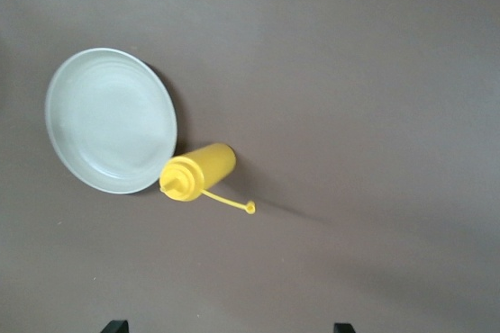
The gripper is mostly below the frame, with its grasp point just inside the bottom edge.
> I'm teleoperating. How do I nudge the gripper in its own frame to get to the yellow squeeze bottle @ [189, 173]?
left by 0.056 m / up by 0.068 m / forward by 0.203 m
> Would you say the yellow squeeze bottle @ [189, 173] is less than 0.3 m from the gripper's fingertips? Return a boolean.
true
